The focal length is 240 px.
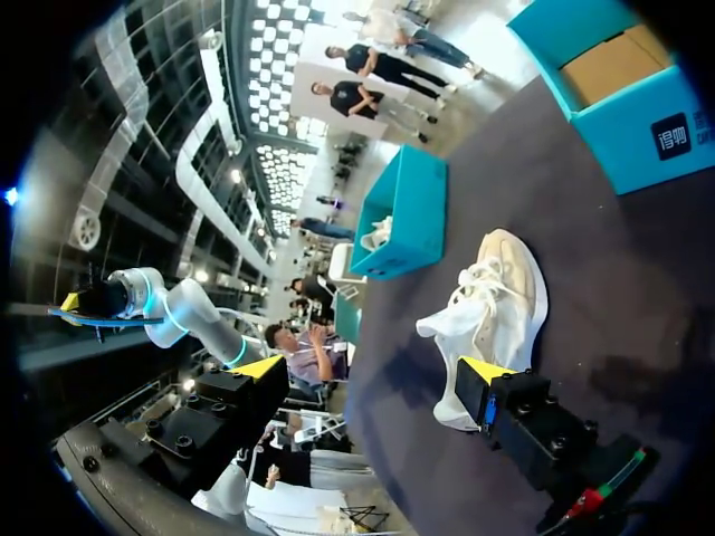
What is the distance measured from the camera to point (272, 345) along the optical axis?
172.4cm

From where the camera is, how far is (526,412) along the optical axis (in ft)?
0.174

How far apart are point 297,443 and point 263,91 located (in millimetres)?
7566

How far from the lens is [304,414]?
11.483ft

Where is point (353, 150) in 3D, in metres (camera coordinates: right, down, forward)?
(-0.529, -3.402, 5.788)

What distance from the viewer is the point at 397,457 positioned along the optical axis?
46.4 centimetres

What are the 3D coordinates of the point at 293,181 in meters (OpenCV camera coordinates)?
(-2.453, -2.867, 6.555)

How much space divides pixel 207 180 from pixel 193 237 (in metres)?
1.464

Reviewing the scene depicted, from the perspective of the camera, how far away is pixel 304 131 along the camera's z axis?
534.7 centimetres

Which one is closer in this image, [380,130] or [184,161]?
[184,161]

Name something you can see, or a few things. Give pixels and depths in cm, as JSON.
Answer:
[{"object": "shoe", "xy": [497, 300], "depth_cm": 24.9}]

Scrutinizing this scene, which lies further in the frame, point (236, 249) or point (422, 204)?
point (236, 249)

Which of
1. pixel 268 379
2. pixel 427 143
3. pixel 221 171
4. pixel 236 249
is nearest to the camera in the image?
pixel 268 379

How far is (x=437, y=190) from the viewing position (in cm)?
56.4

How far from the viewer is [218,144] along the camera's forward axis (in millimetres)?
4324

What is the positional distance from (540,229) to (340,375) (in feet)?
5.738

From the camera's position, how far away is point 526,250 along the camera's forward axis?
0.902 feet

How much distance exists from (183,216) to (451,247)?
614.1 cm
